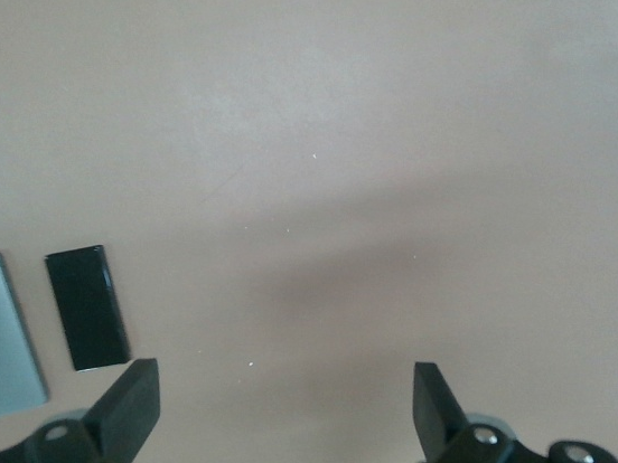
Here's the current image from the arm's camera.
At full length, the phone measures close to 159 millimetres.
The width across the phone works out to 78 millimetres.
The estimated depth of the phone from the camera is 552 millimetres.
